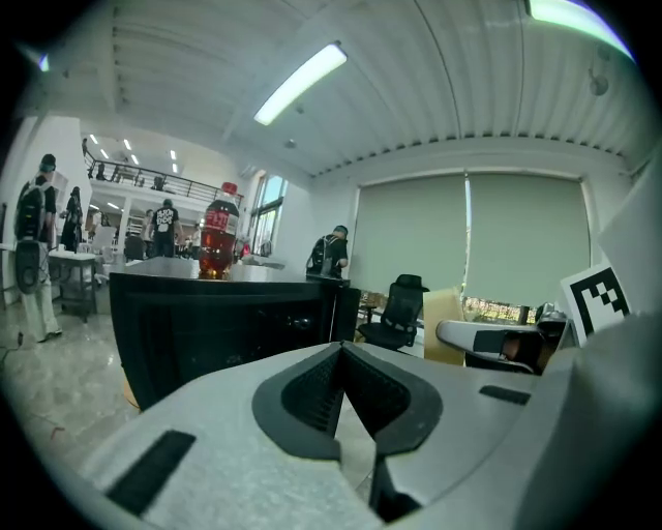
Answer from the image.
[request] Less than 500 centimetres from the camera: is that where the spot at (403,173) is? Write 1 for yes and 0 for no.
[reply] 1
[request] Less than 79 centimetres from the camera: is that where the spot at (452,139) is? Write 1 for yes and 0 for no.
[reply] 0
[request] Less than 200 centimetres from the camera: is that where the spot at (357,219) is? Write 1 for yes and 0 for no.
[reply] 0
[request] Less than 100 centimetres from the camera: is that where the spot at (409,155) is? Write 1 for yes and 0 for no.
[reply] 0
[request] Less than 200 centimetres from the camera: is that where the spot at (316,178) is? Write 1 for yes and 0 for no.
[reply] 0
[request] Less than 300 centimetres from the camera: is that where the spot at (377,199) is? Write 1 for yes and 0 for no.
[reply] 1
